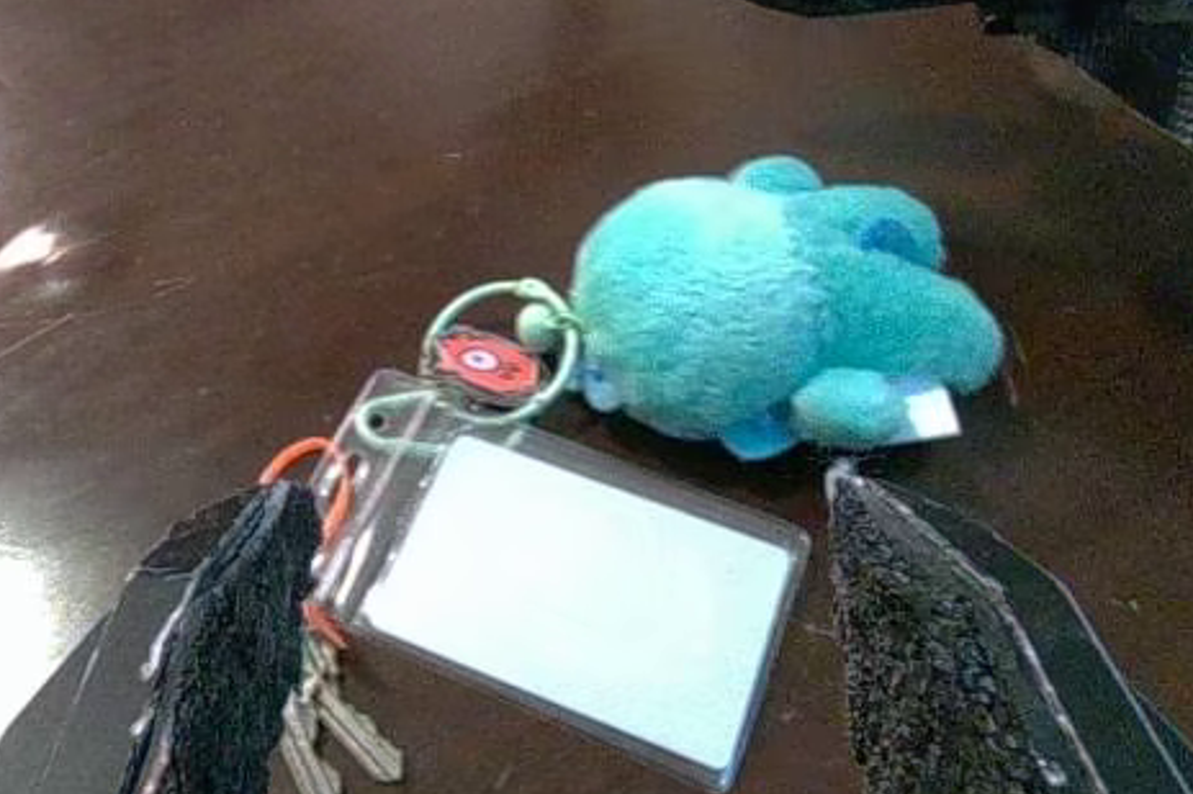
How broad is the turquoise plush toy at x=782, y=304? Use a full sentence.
The turquoise plush toy at x=782, y=304 has a width of 3.4 inches.
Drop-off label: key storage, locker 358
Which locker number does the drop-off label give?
The label gives locker 358.
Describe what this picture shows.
Two dark, fuzzy gripper fingers reach toward a clear badge holder with a blank white card, which has keys and a turquoise plush toy attached by rings.
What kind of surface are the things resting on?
A shiny dark brown surface
